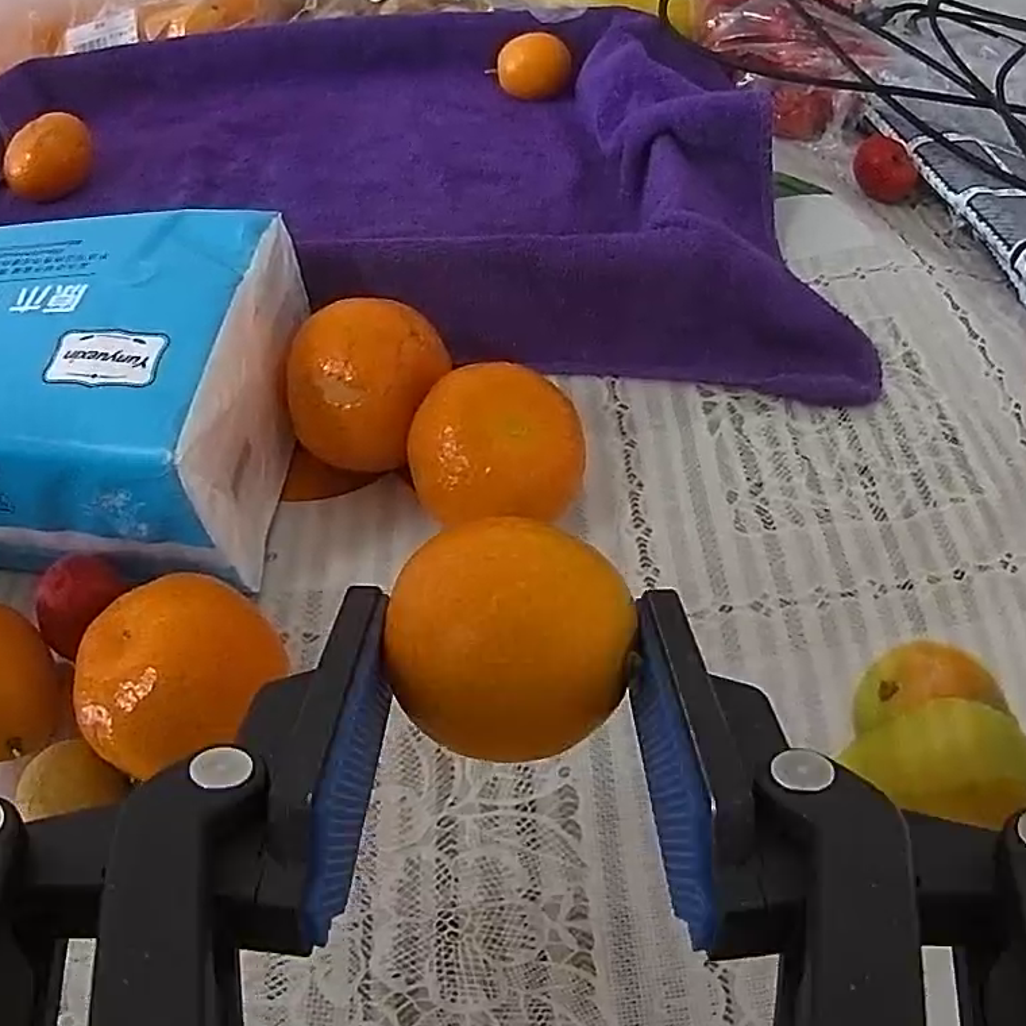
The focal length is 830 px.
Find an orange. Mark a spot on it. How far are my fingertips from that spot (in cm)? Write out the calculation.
Where the fingertips would meet: pixel (519, 630), depth ≈ 12.9 cm
Orange: pixel (506, 625), depth ≈ 10.0 cm
Ahead = object depth − fingertip depth = 10.0 − 12.9 = -2.9 cm
Right of the fingertips ≈ -0.2 cm
Down from the fingertips ≈ -0.9 cm
Straight-line distance = √(ahead² + right² + down²) = √((-2.9)² + (-0.2)² + (-0.9)²) = 3.0 cm
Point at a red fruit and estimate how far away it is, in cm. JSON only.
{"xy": [78, 589], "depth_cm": 16.4}
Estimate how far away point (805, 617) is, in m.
0.180
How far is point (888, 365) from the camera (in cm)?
23.9
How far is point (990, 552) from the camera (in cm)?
18.7
